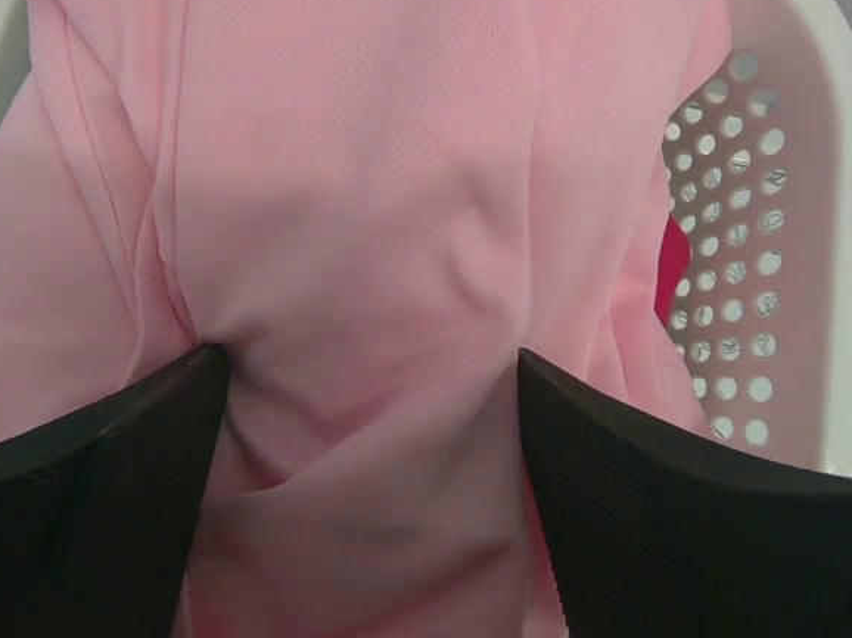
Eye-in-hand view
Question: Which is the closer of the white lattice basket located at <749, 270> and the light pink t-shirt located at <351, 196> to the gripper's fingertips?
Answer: the light pink t-shirt

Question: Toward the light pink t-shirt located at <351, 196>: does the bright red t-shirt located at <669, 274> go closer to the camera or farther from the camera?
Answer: closer

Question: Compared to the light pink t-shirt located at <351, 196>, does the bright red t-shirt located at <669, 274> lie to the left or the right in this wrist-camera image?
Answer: right

